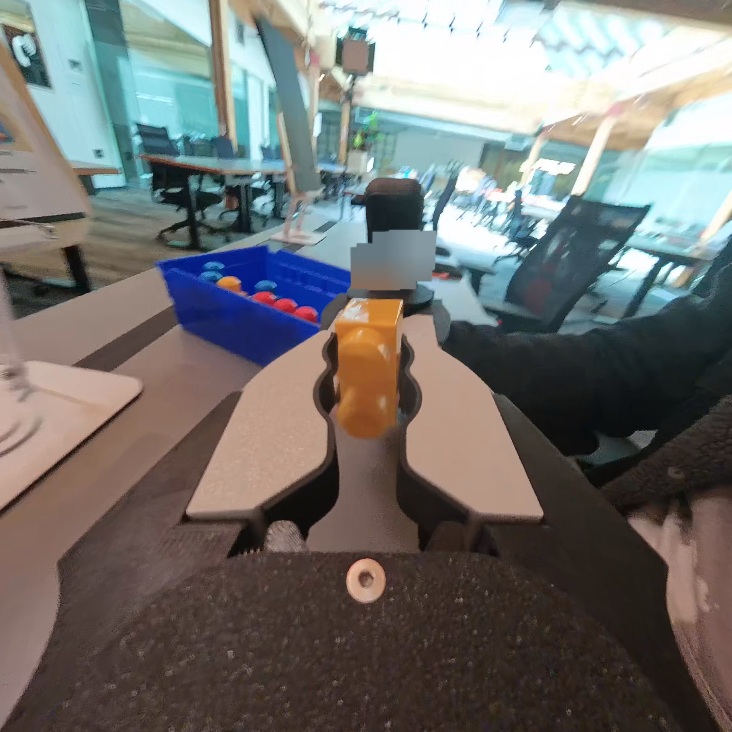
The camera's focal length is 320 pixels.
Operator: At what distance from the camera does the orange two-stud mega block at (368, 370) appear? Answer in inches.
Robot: 5.6 inches or so.
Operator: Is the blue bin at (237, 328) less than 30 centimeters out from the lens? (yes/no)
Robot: no
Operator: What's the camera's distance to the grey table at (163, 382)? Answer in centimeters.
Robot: Around 39.0 centimeters.
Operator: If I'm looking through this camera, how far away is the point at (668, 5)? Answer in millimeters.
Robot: I'd say 3361 millimeters.
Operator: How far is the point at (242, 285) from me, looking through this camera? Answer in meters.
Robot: It's about 0.580 meters away.
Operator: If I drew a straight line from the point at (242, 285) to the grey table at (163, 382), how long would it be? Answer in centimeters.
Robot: Estimated: 25.2 centimeters.
